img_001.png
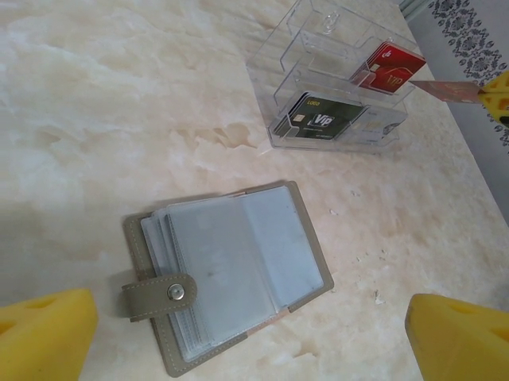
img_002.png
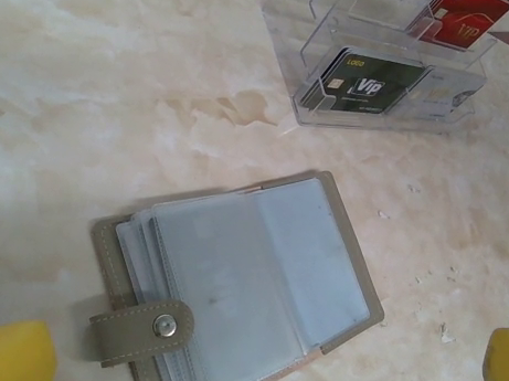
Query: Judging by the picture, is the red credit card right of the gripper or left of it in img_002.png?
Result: right
